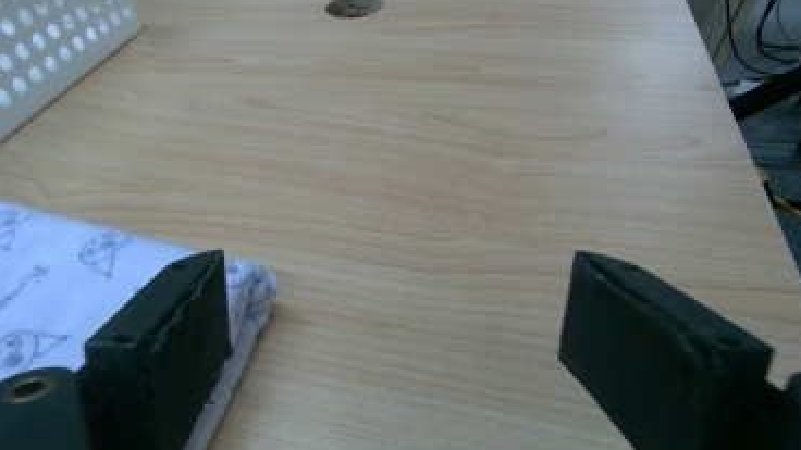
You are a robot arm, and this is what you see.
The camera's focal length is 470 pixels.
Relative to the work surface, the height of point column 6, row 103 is 0.019 m.
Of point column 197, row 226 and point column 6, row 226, point column 197, row 226 is lower.
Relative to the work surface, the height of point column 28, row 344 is 0.022 m.
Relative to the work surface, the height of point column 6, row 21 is 0.057 m.
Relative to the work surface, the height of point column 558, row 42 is 0.000 m.
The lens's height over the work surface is 0.154 m.
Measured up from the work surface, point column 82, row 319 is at 0.023 m.
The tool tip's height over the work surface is 0.066 m.
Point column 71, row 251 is 0.024 m above the work surface.
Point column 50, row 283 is 0.023 m above the work surface.
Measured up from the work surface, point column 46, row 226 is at 0.023 m.
